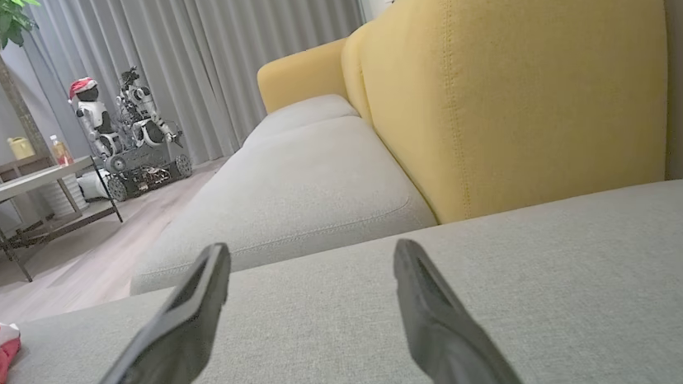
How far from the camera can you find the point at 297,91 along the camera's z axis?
9.625 ft

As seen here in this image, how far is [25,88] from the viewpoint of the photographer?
3.397 m

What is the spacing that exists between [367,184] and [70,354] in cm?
53.8

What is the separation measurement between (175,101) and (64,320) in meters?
3.620

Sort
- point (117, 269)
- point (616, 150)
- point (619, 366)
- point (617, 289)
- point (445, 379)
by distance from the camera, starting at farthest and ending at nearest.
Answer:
point (117, 269) → point (616, 150) → point (617, 289) → point (619, 366) → point (445, 379)

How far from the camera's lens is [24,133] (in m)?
3.205

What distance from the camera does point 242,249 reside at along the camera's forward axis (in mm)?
672

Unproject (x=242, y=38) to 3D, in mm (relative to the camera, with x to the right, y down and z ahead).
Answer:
(-876, -1358, 3639)

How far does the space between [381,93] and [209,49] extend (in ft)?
9.882

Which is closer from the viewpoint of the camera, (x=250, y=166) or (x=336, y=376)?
(x=336, y=376)

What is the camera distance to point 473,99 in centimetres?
56.5

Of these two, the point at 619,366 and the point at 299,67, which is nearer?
the point at 619,366

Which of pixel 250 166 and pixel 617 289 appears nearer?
pixel 617 289

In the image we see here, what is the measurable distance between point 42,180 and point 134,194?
130.4 centimetres

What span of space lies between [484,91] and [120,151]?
361.8 cm

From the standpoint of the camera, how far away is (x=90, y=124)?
3370 mm

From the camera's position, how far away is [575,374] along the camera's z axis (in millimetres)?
237

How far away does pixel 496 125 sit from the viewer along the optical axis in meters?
0.572

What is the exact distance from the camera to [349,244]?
0.661 metres

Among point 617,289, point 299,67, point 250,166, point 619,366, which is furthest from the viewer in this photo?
point 299,67

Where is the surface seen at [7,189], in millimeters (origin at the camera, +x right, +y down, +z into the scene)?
(-1587, -19, 1786)

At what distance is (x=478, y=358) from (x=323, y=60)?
2918 mm

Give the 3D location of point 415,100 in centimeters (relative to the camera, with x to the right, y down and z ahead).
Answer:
(12.0, -14.9, 69.7)
